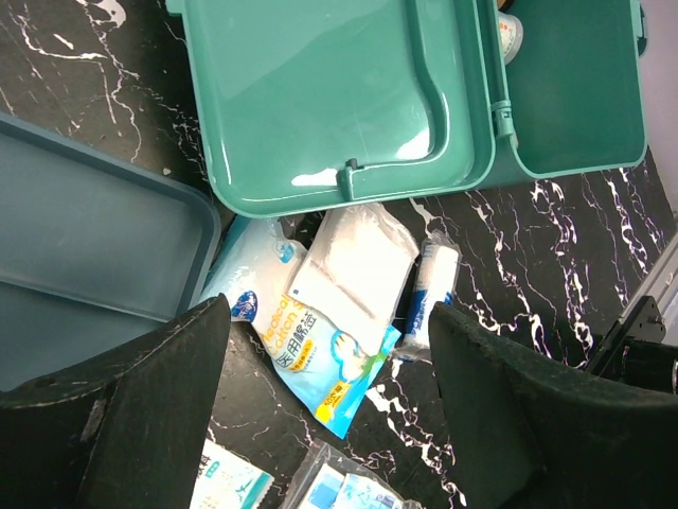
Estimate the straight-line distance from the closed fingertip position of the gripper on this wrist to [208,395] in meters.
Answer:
0.048

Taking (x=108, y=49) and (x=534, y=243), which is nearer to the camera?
(x=108, y=49)

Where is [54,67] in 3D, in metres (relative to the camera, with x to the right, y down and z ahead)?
(-0.157, -0.107, 0.232)

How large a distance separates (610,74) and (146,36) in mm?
336

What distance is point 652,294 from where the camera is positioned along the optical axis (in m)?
0.563

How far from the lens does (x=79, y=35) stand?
23.8cm

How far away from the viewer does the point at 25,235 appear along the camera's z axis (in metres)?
0.223

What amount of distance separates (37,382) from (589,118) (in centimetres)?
39.3

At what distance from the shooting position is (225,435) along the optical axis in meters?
0.276

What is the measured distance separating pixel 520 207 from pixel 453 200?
9.5 cm

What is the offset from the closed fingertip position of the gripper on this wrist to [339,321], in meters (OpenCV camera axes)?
(0.008, 0.027, 0.145)

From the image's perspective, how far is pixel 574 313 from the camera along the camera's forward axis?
0.471 meters

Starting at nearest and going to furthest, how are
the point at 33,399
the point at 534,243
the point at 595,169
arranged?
the point at 33,399 < the point at 595,169 < the point at 534,243

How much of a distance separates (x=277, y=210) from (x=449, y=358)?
12.2 cm

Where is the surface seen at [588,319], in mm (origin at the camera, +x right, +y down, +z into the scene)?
(303, 74, 486)

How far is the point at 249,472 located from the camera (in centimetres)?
28.1

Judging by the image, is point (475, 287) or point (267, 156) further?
point (475, 287)

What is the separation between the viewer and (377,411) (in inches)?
13.23

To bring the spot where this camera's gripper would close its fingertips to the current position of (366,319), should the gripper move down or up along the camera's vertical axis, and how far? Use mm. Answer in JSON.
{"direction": "down", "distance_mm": 27}

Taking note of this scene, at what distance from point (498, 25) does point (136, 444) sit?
0.257 metres

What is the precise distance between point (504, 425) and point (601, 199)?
1.712ft

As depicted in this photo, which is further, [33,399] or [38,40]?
[38,40]

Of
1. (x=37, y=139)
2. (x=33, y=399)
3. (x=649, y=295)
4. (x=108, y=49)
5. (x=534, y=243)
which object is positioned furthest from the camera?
(x=649, y=295)

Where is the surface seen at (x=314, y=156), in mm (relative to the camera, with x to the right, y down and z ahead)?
(-9, -55, 225)

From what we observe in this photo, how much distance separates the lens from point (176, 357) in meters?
0.102

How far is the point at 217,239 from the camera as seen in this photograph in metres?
0.248

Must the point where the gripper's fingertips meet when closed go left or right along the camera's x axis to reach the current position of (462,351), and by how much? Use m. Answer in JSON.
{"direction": "right", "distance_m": 0.037}
